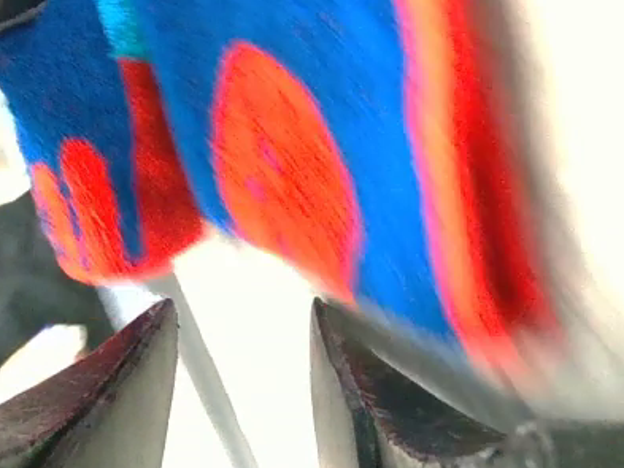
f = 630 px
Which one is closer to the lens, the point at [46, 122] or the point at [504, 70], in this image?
The closer one is the point at [504, 70].
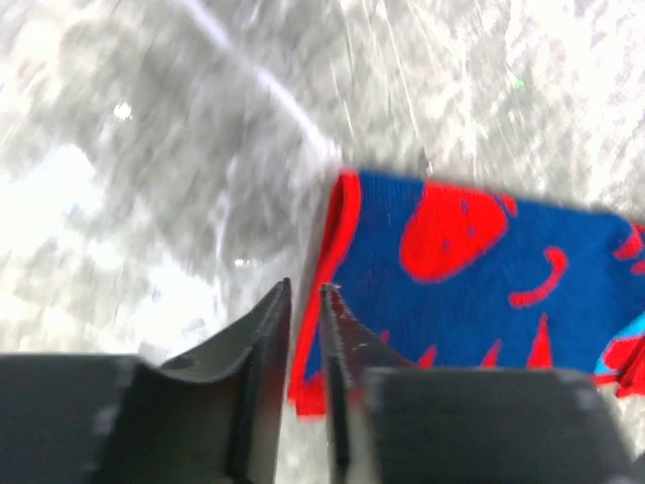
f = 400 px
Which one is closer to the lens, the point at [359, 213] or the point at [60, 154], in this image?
The closer one is the point at [60, 154].
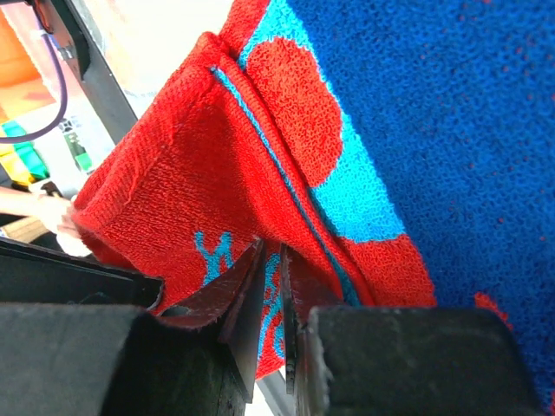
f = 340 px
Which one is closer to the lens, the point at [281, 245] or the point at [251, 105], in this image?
The closer one is the point at [251, 105].
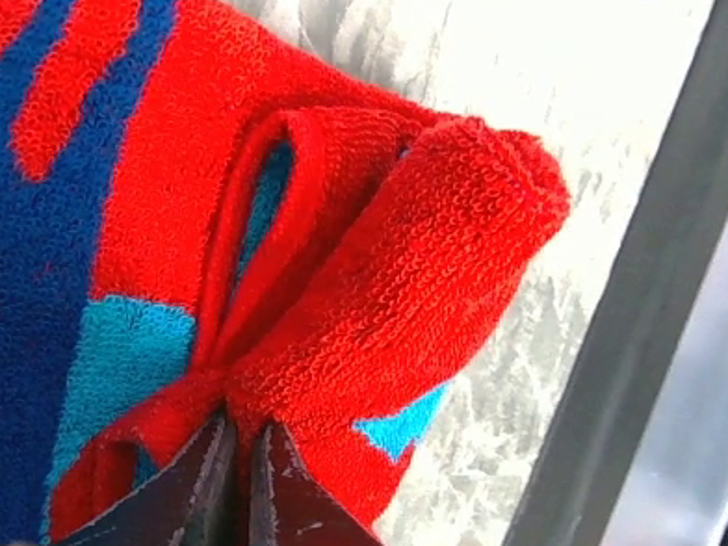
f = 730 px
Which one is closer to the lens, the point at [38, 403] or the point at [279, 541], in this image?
The closer one is the point at [279, 541].
